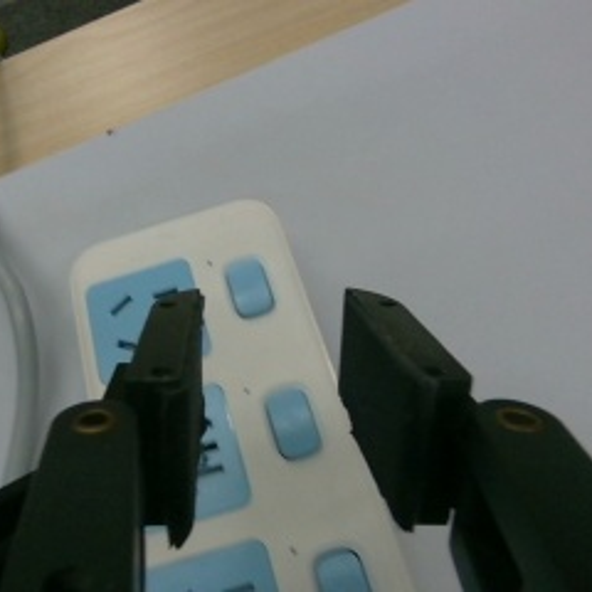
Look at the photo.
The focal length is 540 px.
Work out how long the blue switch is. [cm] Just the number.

1.9

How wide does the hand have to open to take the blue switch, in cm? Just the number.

1.1

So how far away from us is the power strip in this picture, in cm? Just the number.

15.2

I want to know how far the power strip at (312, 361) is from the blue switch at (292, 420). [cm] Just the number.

1.8

